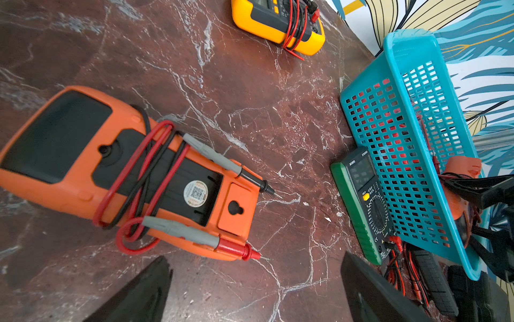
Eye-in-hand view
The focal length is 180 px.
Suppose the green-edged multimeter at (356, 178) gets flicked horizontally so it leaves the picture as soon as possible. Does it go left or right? right
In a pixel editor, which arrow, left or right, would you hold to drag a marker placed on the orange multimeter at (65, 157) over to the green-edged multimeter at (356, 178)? right
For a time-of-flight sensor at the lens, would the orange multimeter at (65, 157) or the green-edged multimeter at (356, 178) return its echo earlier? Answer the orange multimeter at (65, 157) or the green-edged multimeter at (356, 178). the orange multimeter
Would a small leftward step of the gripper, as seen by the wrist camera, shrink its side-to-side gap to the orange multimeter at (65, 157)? yes
